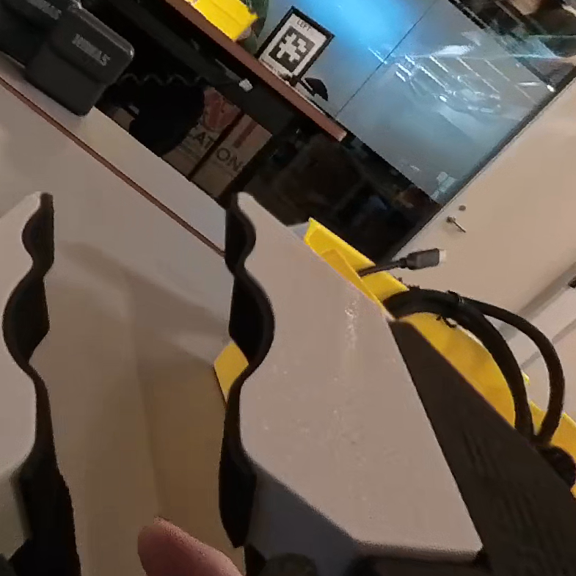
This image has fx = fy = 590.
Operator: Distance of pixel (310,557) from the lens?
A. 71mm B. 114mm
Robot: A. 71mm
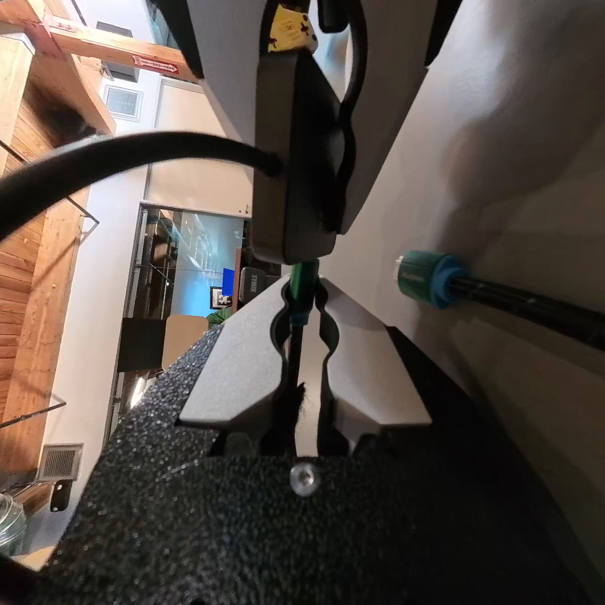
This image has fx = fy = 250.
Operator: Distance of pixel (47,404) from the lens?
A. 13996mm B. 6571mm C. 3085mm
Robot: C. 3085mm
